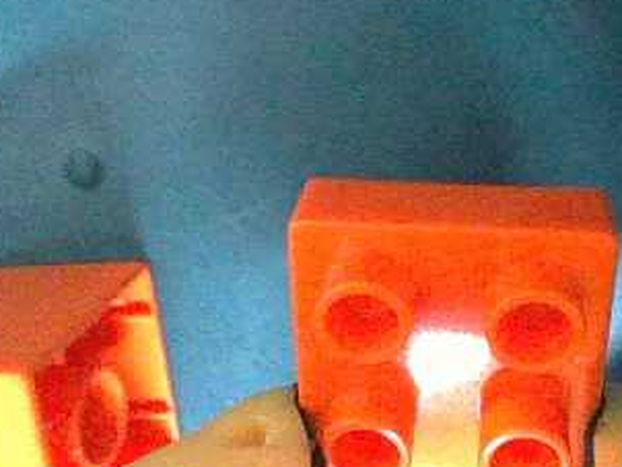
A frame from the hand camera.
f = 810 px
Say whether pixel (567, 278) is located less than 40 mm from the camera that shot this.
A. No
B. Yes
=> A. No
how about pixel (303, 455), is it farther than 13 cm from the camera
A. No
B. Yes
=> A. No
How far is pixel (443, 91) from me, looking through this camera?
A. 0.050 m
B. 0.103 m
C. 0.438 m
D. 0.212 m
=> B. 0.103 m
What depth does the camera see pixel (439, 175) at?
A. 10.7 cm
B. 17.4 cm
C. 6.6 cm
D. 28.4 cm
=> A. 10.7 cm
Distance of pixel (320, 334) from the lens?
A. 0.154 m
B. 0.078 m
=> B. 0.078 m
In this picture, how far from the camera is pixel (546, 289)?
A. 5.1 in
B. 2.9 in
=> B. 2.9 in
